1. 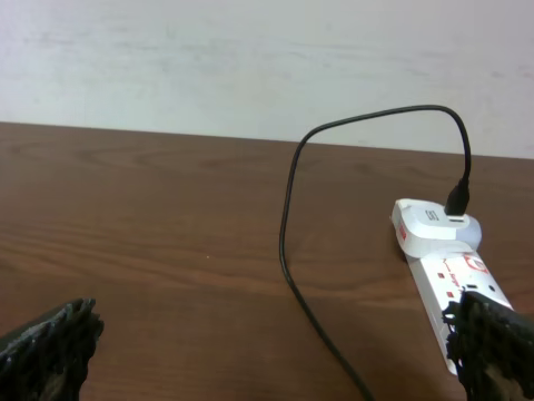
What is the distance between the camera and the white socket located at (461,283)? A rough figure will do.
29 centimeters
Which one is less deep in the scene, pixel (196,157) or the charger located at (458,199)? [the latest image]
the charger located at (458,199)
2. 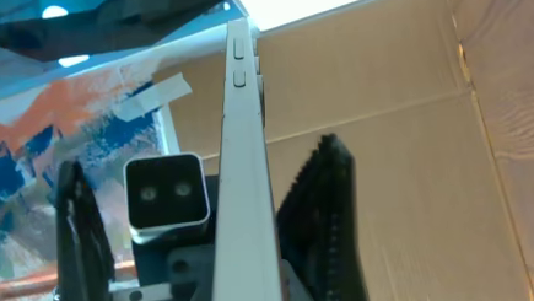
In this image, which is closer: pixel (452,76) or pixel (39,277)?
pixel (452,76)
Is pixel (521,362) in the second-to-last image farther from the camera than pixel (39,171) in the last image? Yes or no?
no
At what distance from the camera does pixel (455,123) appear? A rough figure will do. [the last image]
73 centimeters
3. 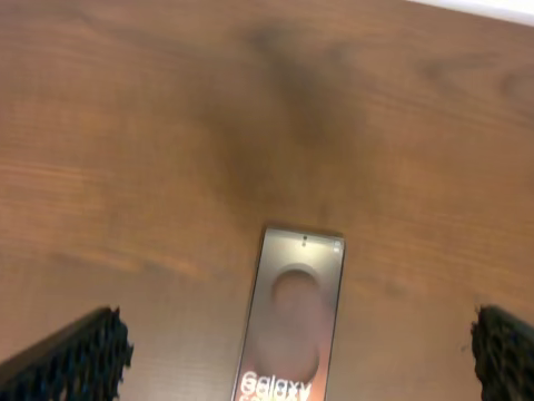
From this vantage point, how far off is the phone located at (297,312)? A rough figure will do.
32 centimeters
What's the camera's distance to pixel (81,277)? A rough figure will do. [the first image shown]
33 centimeters
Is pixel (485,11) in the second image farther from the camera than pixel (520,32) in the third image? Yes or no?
yes
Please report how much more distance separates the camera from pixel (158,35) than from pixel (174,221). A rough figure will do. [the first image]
14 centimeters
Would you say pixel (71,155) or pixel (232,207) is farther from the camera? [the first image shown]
pixel (71,155)
